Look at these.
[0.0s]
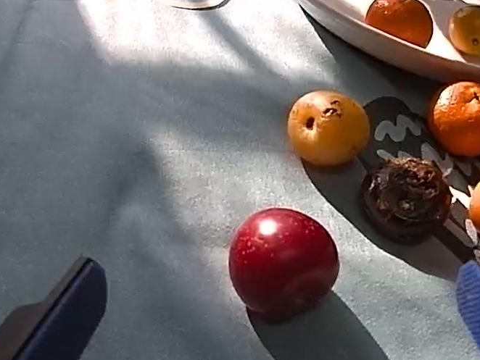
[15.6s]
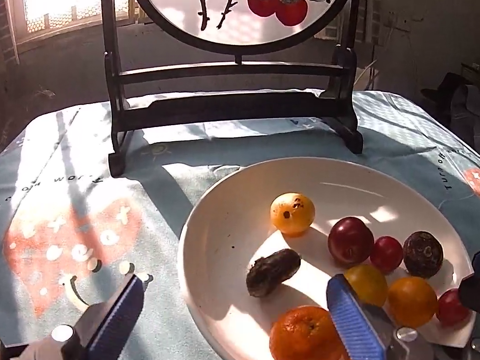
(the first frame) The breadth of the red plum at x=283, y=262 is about 0.04m.
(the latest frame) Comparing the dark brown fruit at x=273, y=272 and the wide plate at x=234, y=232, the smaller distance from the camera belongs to the dark brown fruit.
